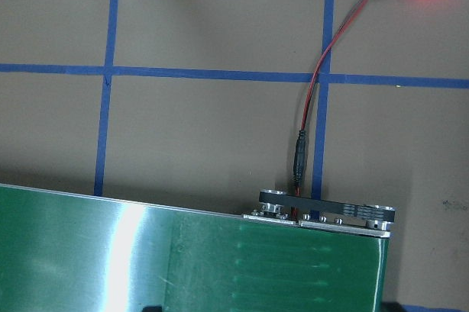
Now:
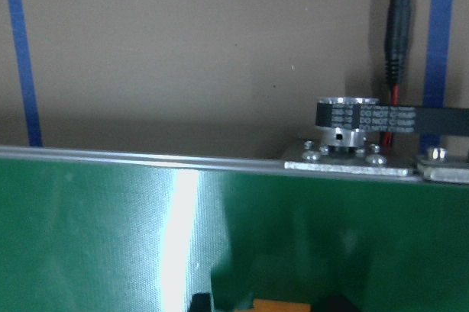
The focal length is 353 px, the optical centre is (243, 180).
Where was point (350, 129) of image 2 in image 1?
[274, 204]
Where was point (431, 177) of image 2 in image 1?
[301, 224]
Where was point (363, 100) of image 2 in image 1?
[281, 192]
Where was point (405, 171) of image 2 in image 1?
[293, 222]
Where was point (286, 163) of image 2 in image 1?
[244, 215]
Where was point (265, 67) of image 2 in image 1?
[236, 171]
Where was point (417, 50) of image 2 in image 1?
[308, 172]
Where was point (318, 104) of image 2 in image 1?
[260, 192]
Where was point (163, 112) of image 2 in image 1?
[178, 188]
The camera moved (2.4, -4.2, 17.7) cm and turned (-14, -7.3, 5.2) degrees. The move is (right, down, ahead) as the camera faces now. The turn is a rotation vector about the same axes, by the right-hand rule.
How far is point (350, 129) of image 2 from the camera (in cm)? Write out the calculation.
In image 1: (274, 204)
Lens distortion: small
Without the rotation = (274, 204) rotated by (14, 7.3, -5.2) degrees = (319, 112)
Shift in x = 319 − 350 = -31 px
Pixels from centre = 319 − 243 = 76 px
Depth = (focal length × move right − pixels from centre × move ahead) ÷ shift = (353 × 2.4 − 76 × 17.7) ÷ (-31) = (847.2 − 1345.2) ÷ (-31) = -498 ÷ (-31) = 16.1 cm
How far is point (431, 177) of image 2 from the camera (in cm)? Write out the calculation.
In image 1: (301, 224)
Lens distortion: small
Without the rotation = (301, 224) rotated by (14, 7.3, -5.2) degrees = (349, 130)
Shift in x = 349 − 431 = -82 px
Pixels from centre = 349 − 243 = 106 px
Depth = (focal length × move right − pixels from centre × move ahead) ÷ shift = (353 × 2.4 − 106 × 17.7) ÷ (-82) = (847.2 − 1876.2) ÷ (-82) = -1029 ÷ (-82) = 12.5 cm
